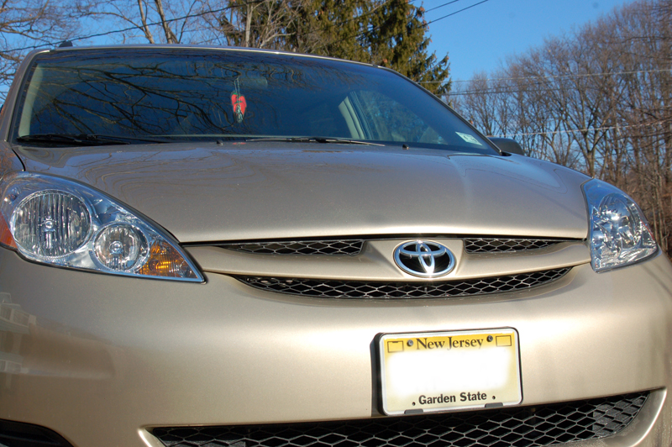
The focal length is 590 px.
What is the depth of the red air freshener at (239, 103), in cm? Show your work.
Edge pixels: (235, 79), (242, 122)
Actual size: about 16.2 cm
Size in pixels = sqrt((242 - 235)^2 + (122 - 79)^2) = 44 px
Depth = focal length * actual size / size in pixels = 590 * 16.2 / 44 = 217.2 cm
